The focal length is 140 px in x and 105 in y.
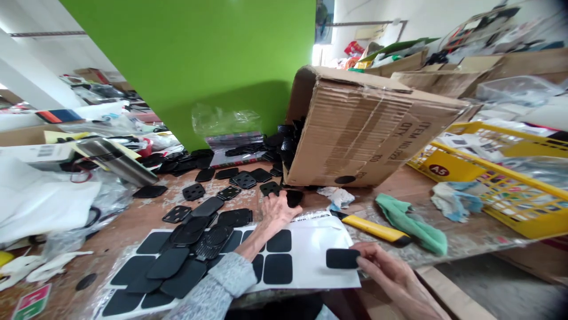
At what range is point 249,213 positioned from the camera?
384mm

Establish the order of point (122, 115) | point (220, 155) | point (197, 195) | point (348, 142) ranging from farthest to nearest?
point (122, 115) → point (220, 155) → point (197, 195) → point (348, 142)

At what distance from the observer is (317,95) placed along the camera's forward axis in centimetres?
21.6

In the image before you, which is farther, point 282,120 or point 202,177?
point 282,120

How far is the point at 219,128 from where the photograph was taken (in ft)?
1.875

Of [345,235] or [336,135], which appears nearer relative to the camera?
[336,135]

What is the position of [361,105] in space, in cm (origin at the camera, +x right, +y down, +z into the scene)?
(12.1, -11.5, 22.7)

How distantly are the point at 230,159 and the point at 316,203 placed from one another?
0.408 meters

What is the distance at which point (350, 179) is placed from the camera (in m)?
0.373

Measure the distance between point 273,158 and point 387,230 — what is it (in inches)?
17.38

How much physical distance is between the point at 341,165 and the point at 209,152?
58.5cm

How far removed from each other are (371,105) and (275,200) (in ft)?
1.044

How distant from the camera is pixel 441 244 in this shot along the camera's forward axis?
28.0 centimetres

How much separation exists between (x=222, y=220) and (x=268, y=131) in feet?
1.592

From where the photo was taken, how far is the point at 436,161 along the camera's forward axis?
1.513 ft

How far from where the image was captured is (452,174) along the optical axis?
17.17 inches

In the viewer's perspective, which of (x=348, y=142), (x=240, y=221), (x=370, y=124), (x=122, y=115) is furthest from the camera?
(x=122, y=115)

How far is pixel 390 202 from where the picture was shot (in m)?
0.363

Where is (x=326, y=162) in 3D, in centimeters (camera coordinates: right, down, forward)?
(8.9, 0.9, 31.3)

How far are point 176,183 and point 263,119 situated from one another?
1.548 feet

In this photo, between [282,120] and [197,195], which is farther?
[282,120]

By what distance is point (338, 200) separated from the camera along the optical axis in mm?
374

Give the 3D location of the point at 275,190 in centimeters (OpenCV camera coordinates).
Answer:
(-3.8, 13.3, 44.7)
